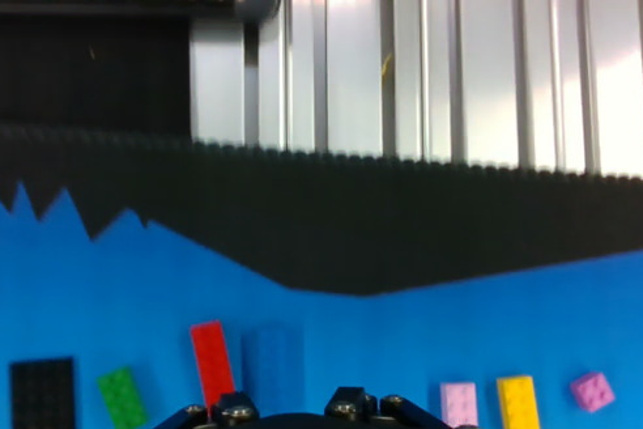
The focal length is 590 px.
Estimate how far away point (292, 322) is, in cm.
32.8
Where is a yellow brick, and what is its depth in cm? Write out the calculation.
Pixel: (518, 406)
Endpoints: (500, 410), (536, 405)
Apparent size = √((536 − 500)² + (410 − 405)²) = 36 px
Physical size ≈ 2.0 cm
Depth = focal length × physical size / apparent size = 590 × 2.0 / 36 = 32.8 cm
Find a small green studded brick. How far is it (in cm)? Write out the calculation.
Pixel: (120, 398)
Endpoints: (112, 371), (134, 428)
Apparent size = √((134 − 112)² + (428 − 371)²) = 61 px
Physical size ≈ 3.1 cm
Depth = focal length × physical size / apparent size = 590 × 3.1 / 61 = 30.0 cm
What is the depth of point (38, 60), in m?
0.33
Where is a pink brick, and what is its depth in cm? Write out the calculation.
Pixel: (459, 402)
Endpoints: (441, 404), (476, 404)
Apparent size = 476 − 441 = 35 px
Physical size ≈ 1.9 cm
Depth = focal length × physical size / apparent size = 590 × 1.9 / 35 = 32.0 cm
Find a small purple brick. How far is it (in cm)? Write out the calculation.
Pixel: (592, 390)
Endpoints: (577, 400), (608, 383)
Apparent size = √((608 − 577)² + (400 − 383)²) = 35 px
Physical size ≈ 1.9 cm
Depth = focal length × physical size / apparent size = 590 × 1.9 / 35 = 32.0 cm
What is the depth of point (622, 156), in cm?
35.4
